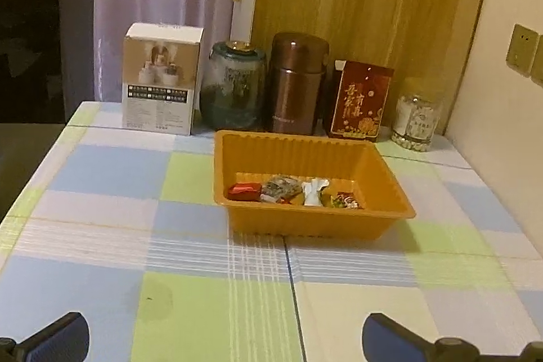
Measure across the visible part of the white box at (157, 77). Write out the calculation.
Actual size ≈ 13.9 cm
Opposite edges: (122, 75), (199, 81)
Apparent size = √((199 − 122)² + (81 − 75)²) = 77 px
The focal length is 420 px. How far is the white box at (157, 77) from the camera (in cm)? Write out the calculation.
Depth = focal length × actual size ÷ apparent size = 420 × 13.9 ÷ 77 = 75.8 cm
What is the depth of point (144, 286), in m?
0.47
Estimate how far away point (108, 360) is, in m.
0.39
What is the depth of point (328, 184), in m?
0.64
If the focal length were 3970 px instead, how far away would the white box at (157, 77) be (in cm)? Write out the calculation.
Depth = focal length × actual size ÷ apparent size = 3970 × 13.9 ÷ 77 = 716.7 cm
